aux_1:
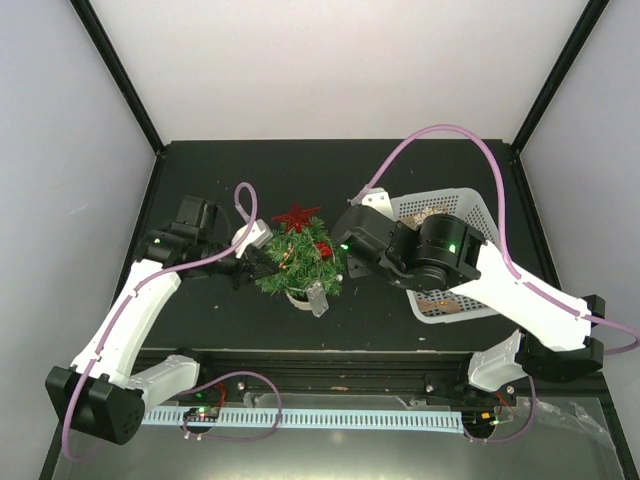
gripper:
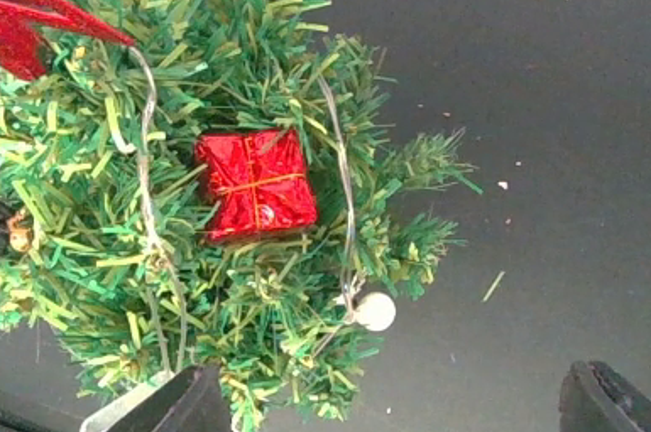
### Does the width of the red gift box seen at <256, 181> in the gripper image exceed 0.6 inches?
Yes

